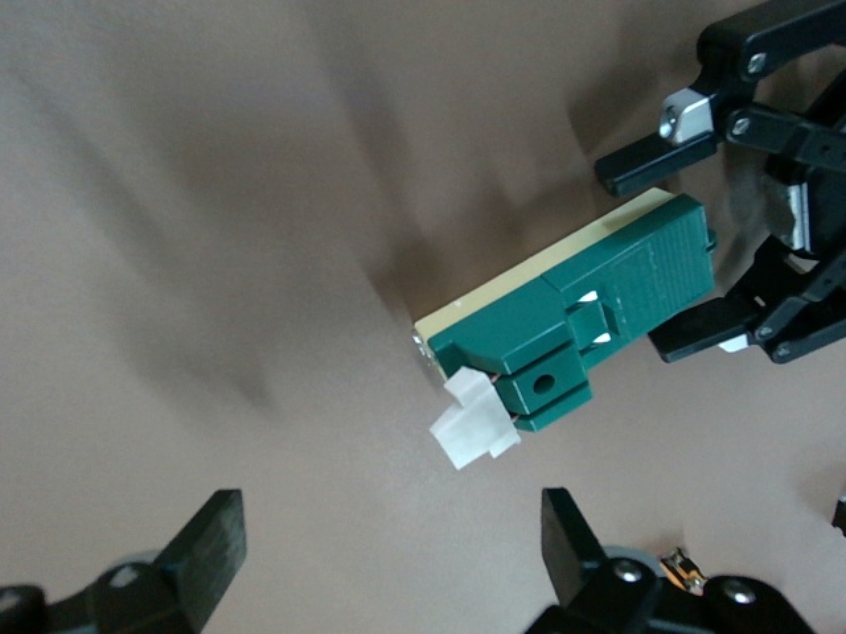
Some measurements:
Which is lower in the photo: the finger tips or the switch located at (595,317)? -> The finger tips.
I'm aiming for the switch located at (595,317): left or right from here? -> Right.
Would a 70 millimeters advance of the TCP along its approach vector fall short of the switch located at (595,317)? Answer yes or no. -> No.
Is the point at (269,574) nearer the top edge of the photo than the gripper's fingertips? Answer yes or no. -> No.
